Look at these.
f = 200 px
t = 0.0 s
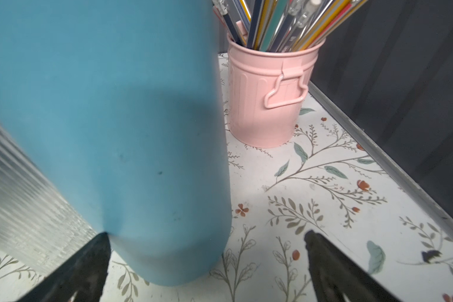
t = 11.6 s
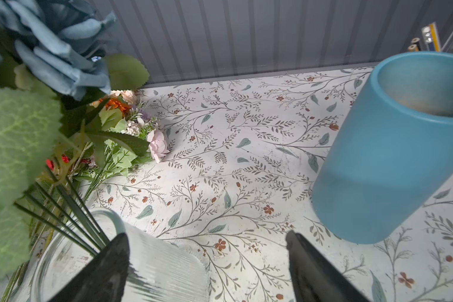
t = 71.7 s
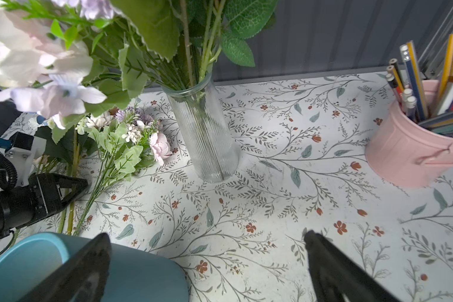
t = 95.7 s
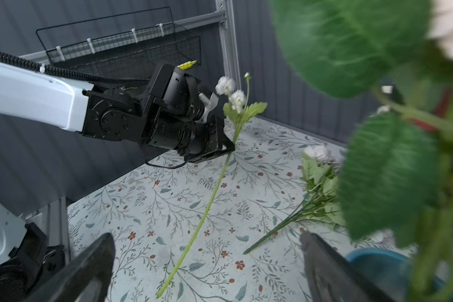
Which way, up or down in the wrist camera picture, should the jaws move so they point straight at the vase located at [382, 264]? down
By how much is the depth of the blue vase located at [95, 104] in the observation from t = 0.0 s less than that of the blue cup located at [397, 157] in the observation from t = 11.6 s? 0.096 m
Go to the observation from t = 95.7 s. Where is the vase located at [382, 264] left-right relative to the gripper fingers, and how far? right by 0.127 m
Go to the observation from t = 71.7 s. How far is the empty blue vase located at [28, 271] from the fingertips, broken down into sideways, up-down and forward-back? left by 0.140 m, then down by 0.069 m, then forward by 0.028 m
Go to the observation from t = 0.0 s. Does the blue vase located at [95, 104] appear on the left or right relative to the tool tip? left
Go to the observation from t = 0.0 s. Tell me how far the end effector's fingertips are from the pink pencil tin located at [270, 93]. 0.138 m
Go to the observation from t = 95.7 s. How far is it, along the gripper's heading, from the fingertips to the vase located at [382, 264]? 0.030 m
